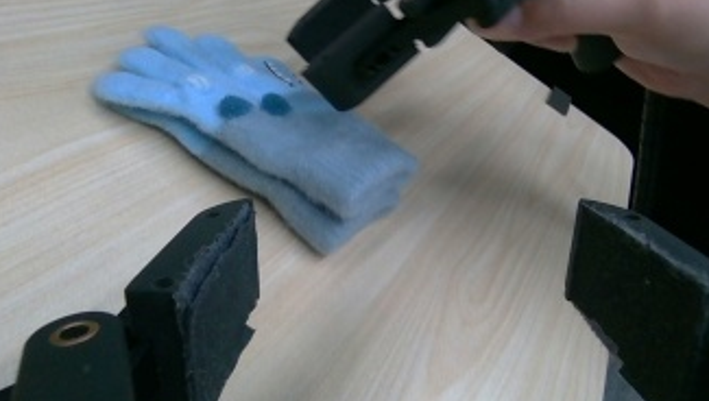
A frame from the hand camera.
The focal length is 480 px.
Seen from the camera, the surface at (25,16) lies at a depth of 21.4 centimetres.
Of the surface at (542,273) and the glove at (271,136), the more distant from the viewpoint is the surface at (542,273).
The surface at (280,184) appears at a camera distance of 18.6 centimetres.
